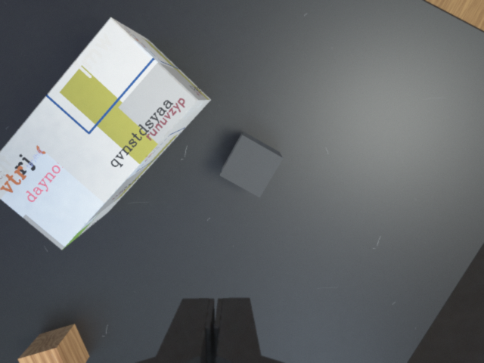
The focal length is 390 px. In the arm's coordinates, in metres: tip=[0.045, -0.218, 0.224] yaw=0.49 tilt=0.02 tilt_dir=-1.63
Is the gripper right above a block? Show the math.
Block: at (251, 164)
Spot straight below the gripper: (236, 181)
Error right in the picture ≈ 0.012 m
Error up in the picture ≈ 0.014 m
Picture right, in the arm's axes = (cos(yaw), sin(yaw)) = (cos(0.49), sin(0.49)) = (0.882, 0.471)
Picture up, in the arm's axes = (-sin(yaw), cos(yaw)) = (-0.471, 0.882)
Move = error right × picture right + error up × picture up = 0.012 × (0.882, 0.471) + 0.014 × (-0.471, 0.882) = (0.004, 0.018) m
New position = tip + move = (0.045, -0.218) + (0.004, 0.018) = (0.049, -0.200) m
Distance to move = √(0.004² + 0.018²) = 0.018 m
Lined up (within 0.02 m)? 0.018 < 0.02, so yes
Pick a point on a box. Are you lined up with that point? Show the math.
Box: at (96, 133)
Spot straight below the gripper: (236, 181)
Error right in the picture ≈ -0.087 m
Error up in the picture ≈ 0.044 m
Picture right, in the arm's axes = (cos(yaw), sin(yaw)) = (cos(0.49), sin(0.49)) = (0.882, 0.471)
Picture up, in the arm's axes = (-sin(yaw), cos(yaw)) = (-0.471, 0.882)
Move = error right × picture right + error up × picture up = -0.087 × (0.882, 0.471) + 0.044 × (-0.471, 0.882) = (-0.097, -0.002) m
New position = tip + move = (0.045, -0.218) + (-0.097, -0.002) = (-0.052, -0.220) m
Distance to move = √((-0.097)² + (-0.002)²) = 0.097 m
Lined up (within 0.02 m)? 0.097 ≥ 0.02, so no
